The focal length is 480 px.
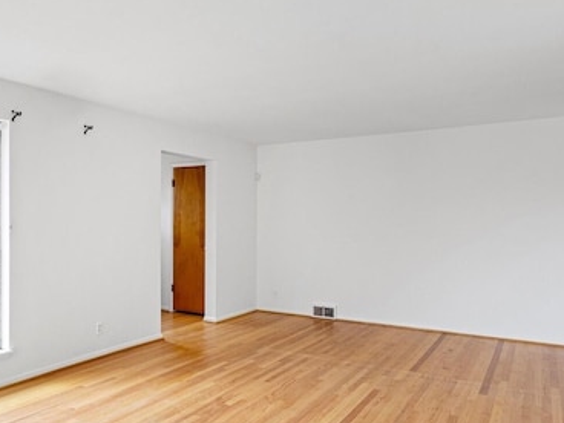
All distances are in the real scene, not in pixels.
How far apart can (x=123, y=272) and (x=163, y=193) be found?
99.8 inches

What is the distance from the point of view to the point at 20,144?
382 centimetres

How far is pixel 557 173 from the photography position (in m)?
5.46

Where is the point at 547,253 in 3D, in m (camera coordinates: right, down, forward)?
(2.90, 0.46, 5.49)

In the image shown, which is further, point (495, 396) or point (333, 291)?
point (333, 291)

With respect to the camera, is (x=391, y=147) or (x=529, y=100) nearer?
(x=529, y=100)

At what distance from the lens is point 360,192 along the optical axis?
650 cm

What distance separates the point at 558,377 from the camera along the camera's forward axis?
14.2 feet

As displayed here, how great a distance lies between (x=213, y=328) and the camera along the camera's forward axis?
5882 millimetres

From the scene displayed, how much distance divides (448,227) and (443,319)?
1.12 metres

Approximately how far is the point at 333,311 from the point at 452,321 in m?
1.51

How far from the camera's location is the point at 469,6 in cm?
257

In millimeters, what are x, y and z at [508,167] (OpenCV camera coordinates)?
(2573, -503, 5697)

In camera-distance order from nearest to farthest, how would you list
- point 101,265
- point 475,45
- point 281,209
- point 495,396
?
1. point 475,45
2. point 495,396
3. point 101,265
4. point 281,209

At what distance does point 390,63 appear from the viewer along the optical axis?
11.5 ft

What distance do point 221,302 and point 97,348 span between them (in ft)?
6.92

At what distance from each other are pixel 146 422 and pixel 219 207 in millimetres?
3559

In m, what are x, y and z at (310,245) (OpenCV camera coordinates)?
(0.38, 0.49, 6.83)

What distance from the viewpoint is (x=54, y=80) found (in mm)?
3731

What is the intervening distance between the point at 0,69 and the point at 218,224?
3408mm

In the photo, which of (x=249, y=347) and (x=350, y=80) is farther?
(x=249, y=347)

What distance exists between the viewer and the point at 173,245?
7.00m

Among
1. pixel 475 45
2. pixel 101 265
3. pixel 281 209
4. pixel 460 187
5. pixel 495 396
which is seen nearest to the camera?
pixel 475 45
